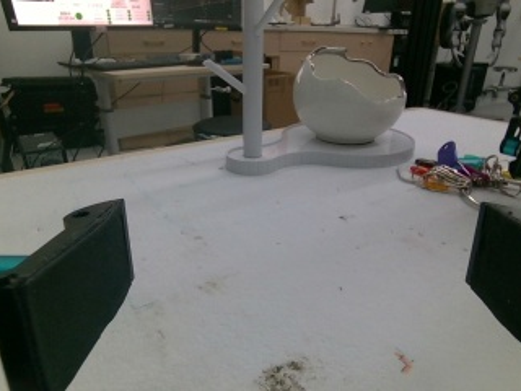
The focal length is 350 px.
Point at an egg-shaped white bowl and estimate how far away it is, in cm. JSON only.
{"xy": [349, 95], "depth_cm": 37.8}
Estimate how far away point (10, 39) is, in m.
2.475
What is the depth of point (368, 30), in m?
3.241
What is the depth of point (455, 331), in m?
0.171
